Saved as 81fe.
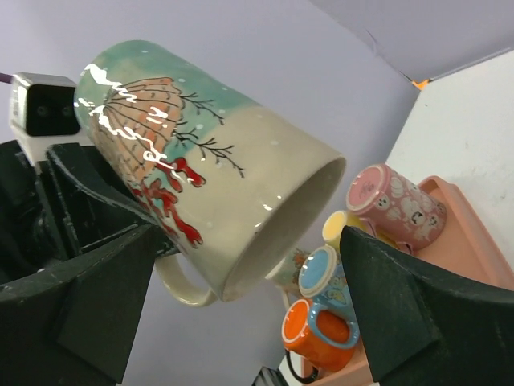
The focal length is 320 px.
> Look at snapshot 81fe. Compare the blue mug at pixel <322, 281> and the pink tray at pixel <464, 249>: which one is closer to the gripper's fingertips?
The blue mug
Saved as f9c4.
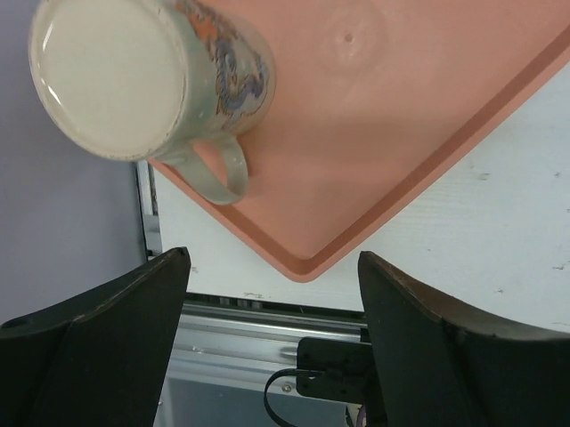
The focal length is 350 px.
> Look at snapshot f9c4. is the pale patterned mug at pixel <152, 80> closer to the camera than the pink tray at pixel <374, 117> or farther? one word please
Closer
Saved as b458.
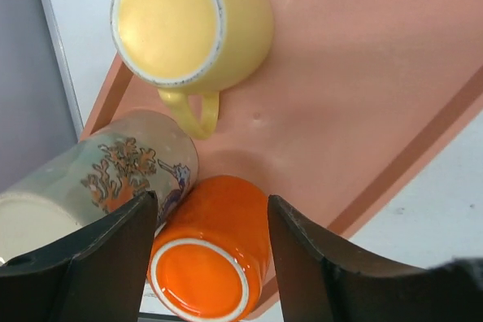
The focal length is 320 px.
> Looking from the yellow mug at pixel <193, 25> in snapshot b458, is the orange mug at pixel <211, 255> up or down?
Down
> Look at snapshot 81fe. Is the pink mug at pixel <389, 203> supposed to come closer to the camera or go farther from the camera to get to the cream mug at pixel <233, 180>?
Closer
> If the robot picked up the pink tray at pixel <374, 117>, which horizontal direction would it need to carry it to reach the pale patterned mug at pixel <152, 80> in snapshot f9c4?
Left
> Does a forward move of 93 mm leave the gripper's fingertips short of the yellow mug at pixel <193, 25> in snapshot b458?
No
